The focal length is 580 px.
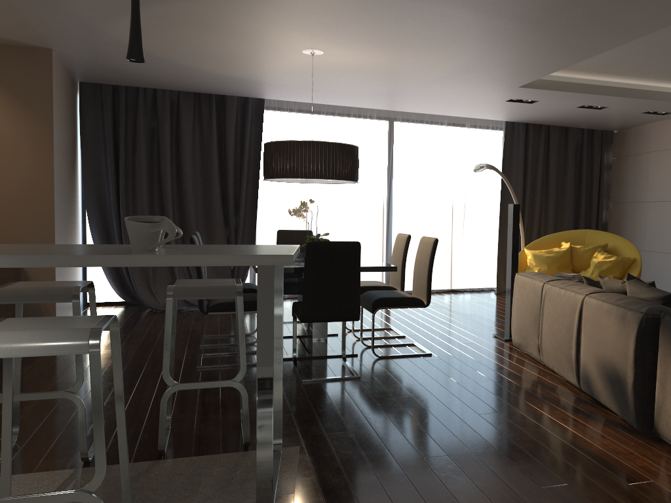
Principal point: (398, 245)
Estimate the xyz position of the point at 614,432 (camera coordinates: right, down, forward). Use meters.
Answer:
(1.16, 1.01, 3.12)

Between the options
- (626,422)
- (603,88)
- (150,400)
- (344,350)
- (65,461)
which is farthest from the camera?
(603,88)

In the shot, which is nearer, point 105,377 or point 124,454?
point 124,454

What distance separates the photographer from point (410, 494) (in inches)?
93.9

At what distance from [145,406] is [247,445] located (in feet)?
3.07

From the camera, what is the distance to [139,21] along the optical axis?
193 cm

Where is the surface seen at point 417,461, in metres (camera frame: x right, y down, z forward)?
(0.09, 1.01, 2.71)

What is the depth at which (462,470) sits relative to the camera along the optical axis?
8.60 feet

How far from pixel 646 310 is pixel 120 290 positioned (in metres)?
5.82

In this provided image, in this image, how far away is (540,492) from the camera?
7.95 feet

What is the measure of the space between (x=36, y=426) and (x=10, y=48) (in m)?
3.42

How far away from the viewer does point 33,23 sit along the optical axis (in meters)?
4.25

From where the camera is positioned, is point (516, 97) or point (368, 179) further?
point (368, 179)

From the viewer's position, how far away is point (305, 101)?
701cm

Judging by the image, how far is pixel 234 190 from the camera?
715 cm

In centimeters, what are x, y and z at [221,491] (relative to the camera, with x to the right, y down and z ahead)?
(-73, 101, 238)

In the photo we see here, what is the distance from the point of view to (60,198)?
17.3 ft

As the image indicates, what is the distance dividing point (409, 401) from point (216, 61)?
3553 mm

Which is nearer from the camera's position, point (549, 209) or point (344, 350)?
point (344, 350)

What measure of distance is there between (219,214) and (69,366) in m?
3.13

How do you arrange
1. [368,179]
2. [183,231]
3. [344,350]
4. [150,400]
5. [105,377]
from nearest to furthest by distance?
[150,400] → [105,377] → [344,350] → [183,231] → [368,179]

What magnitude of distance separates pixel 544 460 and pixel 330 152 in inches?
110

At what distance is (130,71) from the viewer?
5.68 metres
